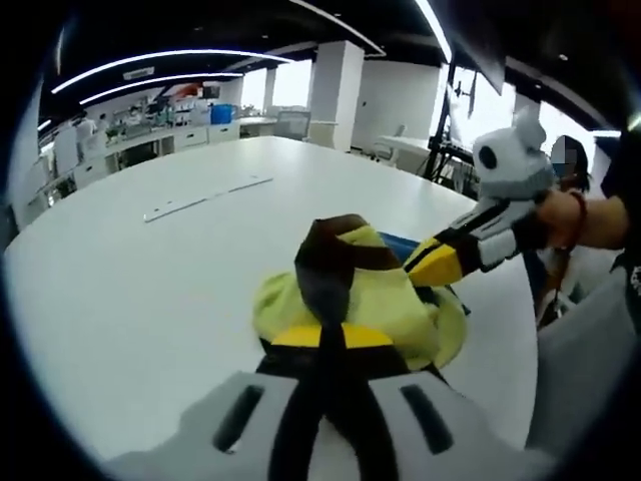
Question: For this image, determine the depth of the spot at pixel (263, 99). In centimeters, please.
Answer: approximately 544 cm

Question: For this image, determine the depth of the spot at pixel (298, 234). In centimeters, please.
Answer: approximately 29 cm

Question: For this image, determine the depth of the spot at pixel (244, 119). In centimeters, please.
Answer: approximately 266 cm

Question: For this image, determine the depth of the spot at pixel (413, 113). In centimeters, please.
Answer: approximately 391 cm

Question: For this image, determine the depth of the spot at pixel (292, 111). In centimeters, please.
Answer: approximately 243 cm

